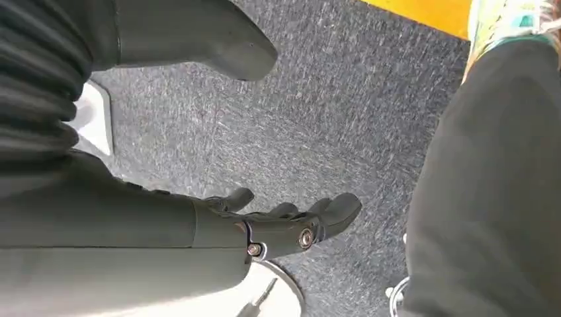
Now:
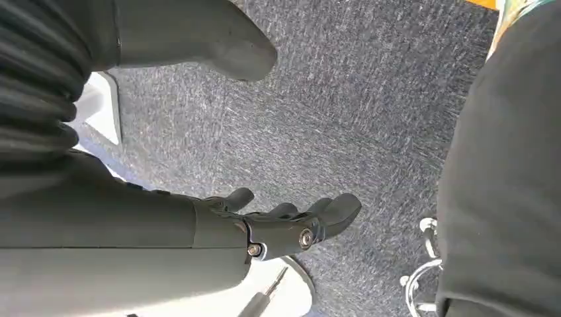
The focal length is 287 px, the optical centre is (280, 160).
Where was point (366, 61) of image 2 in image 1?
[351, 82]
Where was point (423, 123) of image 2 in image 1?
[404, 142]
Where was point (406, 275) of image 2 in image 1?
[391, 286]
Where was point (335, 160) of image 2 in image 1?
[322, 174]
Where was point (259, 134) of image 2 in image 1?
[249, 148]
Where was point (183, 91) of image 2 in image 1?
[175, 105]
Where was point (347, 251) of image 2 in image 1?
[335, 262]
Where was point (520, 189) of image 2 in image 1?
[471, 221]
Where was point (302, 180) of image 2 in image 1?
[291, 193]
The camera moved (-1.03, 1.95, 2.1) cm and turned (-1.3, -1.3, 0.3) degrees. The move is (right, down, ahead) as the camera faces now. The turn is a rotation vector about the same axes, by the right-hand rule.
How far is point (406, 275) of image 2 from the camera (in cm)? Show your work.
Match in image 1: (391, 286)
Lens distortion: small
Corrected for the turn = (391, 286) rotated by (1.3, 1.3, -0.3) degrees = (398, 279)
Shift in x = 398 − 406 = -8 px, too small to triangulate
Depth by eye ≈ 72.6 cm
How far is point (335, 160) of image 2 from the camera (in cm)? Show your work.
Match in image 1: (322, 174)
Lens distortion: small
Corrected for the turn = (322, 174) rotated by (1.3, 1.3, -0.3) degrees = (329, 167)
Shift in y = 167 − 160 = 7 px, too small to triangulate
Depth by eye ≈ 69.3 cm
